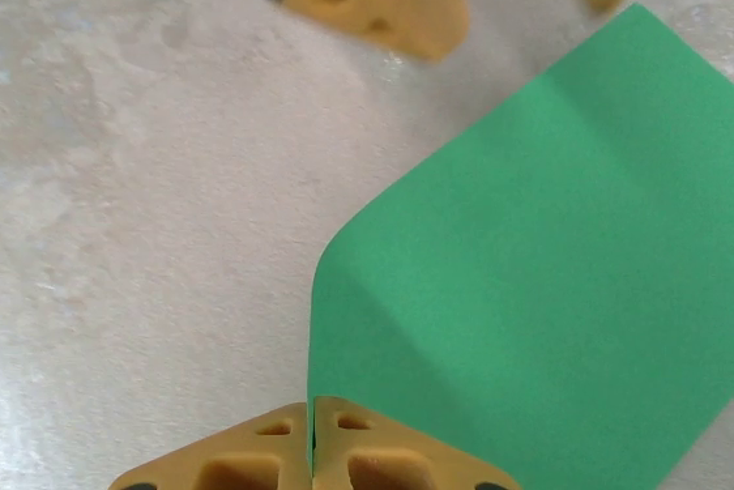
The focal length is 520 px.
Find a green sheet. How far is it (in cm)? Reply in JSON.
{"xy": [526, 301], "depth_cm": 14.8}
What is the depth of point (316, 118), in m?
0.171
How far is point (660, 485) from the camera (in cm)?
13.2
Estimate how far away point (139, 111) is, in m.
0.170
